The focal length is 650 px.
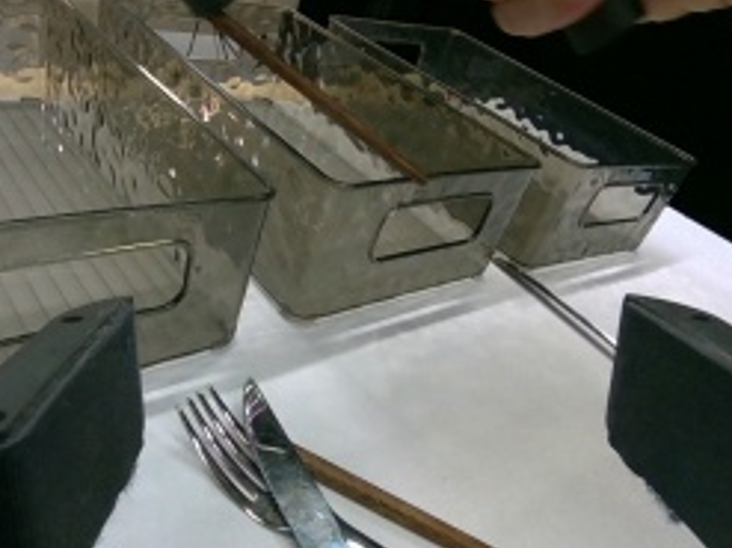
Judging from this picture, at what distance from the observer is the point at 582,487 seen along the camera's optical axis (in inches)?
10.85

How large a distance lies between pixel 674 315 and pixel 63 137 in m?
0.382

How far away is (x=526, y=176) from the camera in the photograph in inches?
13.86

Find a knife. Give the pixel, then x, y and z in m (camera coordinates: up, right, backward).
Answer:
(291, 481), at (-0.072, -0.026, -0.220)

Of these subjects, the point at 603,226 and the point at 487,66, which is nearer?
the point at 603,226

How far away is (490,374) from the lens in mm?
321

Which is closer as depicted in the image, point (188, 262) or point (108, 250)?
point (108, 250)

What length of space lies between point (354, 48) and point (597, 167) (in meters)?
0.203

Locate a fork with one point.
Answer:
(208, 428)

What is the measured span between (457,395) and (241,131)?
160 millimetres

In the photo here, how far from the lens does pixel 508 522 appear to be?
24.6 cm

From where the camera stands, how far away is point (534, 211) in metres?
0.404

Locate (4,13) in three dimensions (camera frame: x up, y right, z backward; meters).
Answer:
(0.157, -0.218, -0.376)

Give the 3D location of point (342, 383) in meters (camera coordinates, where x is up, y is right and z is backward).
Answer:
(-0.048, -0.011, -0.282)

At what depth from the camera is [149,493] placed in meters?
0.208

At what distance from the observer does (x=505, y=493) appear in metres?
0.258

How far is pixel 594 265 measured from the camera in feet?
1.517

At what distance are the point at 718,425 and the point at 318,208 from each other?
0.210 meters

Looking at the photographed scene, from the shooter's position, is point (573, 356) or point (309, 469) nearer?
point (309, 469)
